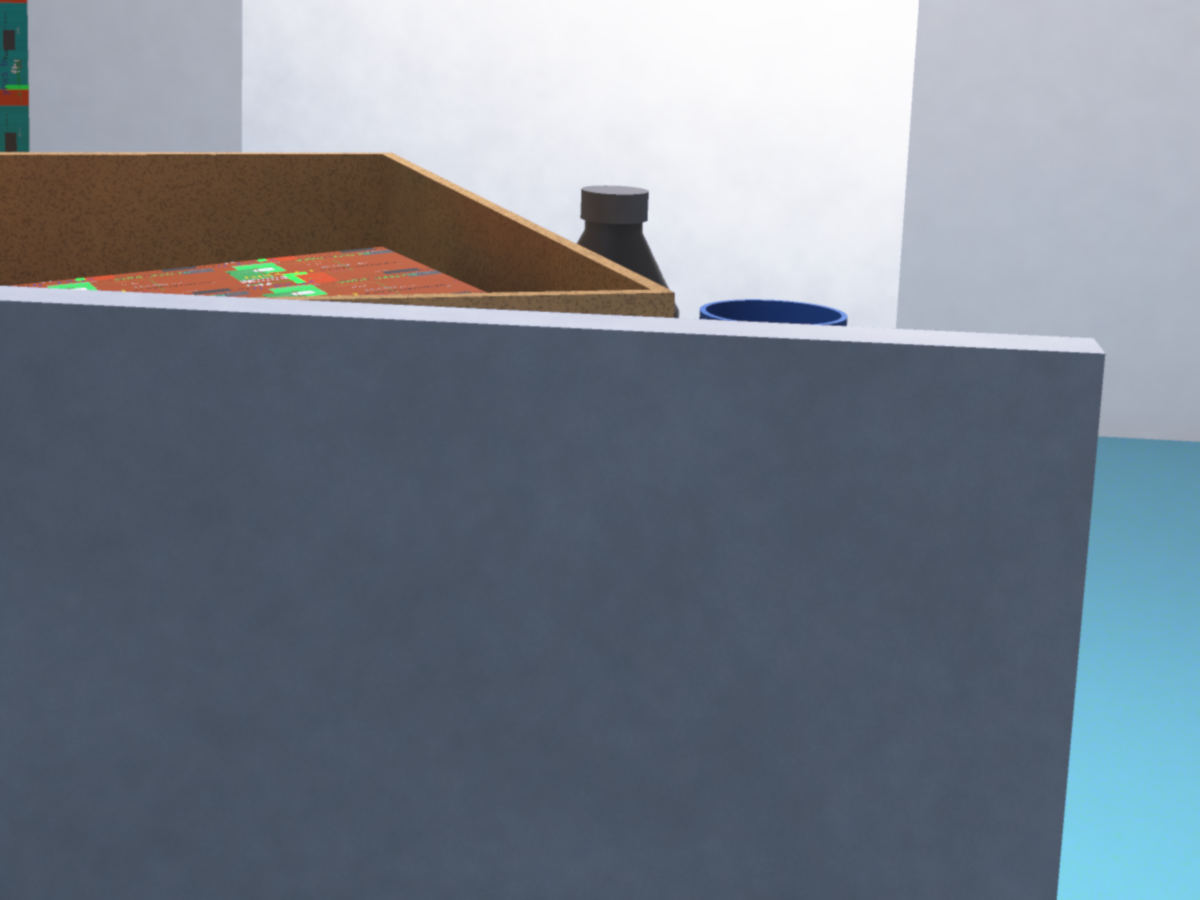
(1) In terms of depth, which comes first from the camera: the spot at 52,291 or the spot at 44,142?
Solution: The spot at 52,291.
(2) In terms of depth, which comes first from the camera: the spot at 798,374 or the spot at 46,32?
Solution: The spot at 798,374.
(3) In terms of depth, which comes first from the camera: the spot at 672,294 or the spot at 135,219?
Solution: The spot at 672,294.
